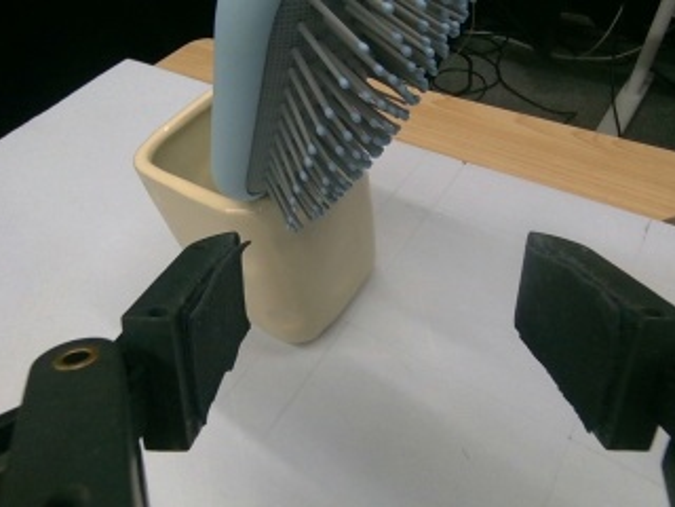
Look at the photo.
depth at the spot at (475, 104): 40.0 cm.
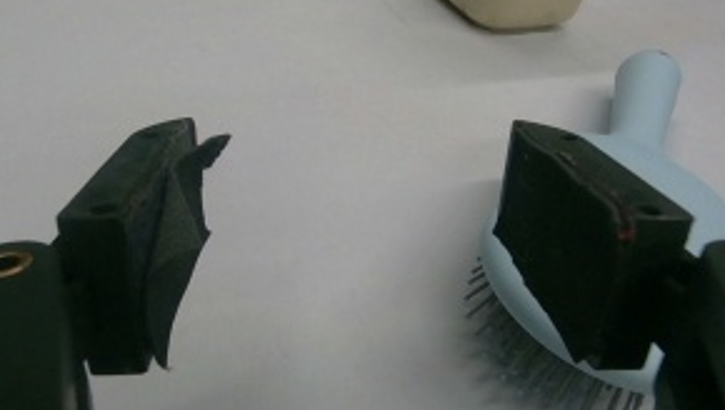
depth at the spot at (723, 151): 29.0 cm.
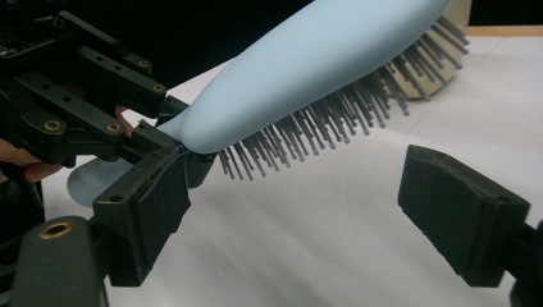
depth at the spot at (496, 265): 6.9 cm.
